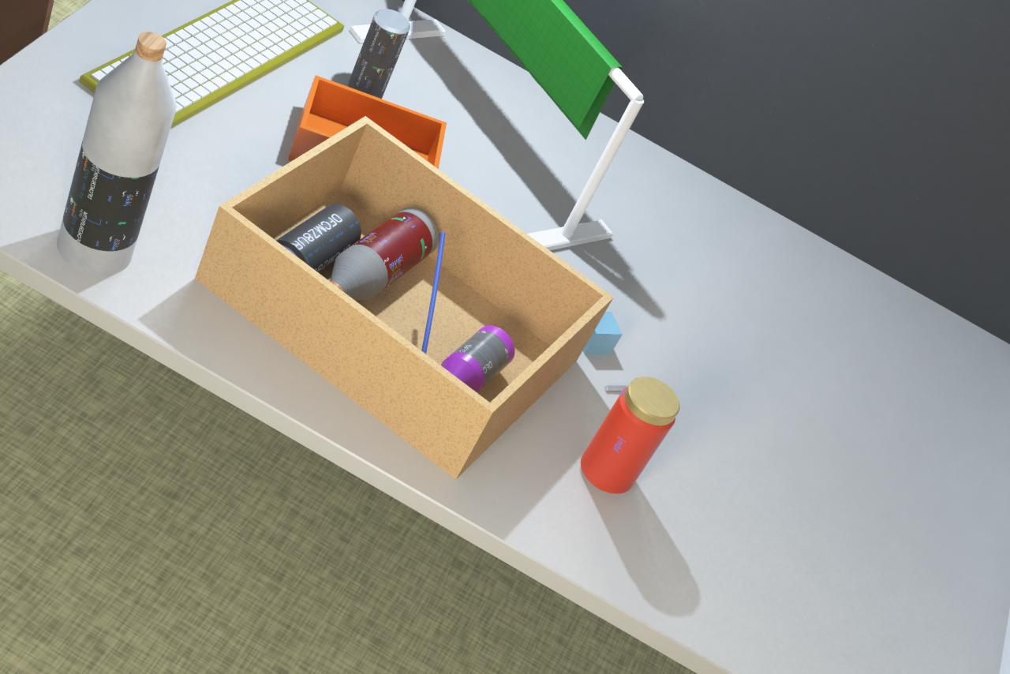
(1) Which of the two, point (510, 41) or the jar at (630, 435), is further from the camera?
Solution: point (510, 41)
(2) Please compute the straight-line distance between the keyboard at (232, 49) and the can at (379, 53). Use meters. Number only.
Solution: 0.21
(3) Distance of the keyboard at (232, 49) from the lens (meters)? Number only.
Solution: 2.27
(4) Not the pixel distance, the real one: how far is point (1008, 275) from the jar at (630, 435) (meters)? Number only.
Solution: 0.85
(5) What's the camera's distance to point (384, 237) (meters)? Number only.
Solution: 2.02
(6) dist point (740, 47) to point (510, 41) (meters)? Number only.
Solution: 0.36
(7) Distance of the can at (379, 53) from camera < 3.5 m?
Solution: yes
